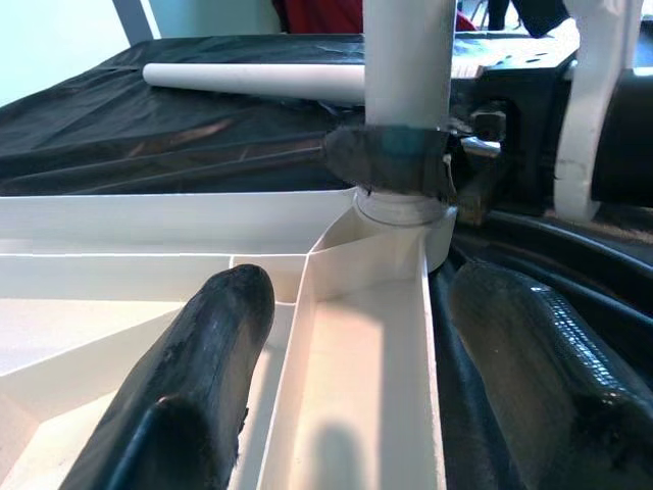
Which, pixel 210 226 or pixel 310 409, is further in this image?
pixel 210 226

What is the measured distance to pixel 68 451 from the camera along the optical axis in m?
0.152

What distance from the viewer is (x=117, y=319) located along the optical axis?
19.8 centimetres

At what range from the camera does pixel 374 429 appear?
15.1 centimetres

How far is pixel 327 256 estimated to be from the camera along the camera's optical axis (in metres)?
0.186

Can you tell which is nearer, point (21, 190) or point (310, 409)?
point (310, 409)

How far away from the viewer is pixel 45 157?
340 mm

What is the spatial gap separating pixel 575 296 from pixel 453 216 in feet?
0.224

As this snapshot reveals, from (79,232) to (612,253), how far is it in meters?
0.291

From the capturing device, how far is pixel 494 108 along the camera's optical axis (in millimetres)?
142

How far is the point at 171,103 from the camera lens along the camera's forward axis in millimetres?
433

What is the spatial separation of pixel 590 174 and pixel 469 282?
0.218 feet

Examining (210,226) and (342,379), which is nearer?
(342,379)

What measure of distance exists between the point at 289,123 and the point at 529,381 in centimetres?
33.8

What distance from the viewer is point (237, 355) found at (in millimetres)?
75

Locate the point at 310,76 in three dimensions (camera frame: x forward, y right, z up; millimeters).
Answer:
(387, -20, 154)

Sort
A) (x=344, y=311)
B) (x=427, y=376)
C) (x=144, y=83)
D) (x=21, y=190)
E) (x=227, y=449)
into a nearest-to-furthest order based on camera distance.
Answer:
1. (x=227, y=449)
2. (x=427, y=376)
3. (x=344, y=311)
4. (x=21, y=190)
5. (x=144, y=83)

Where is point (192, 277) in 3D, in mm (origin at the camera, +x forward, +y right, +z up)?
(191, -65, -17)

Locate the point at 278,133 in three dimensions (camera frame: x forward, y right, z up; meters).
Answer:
(0.355, -0.046, 0.092)

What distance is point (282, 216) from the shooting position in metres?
0.221

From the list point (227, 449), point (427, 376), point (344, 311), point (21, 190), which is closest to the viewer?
point (227, 449)

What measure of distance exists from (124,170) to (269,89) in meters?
0.165

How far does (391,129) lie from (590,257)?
0.130 m
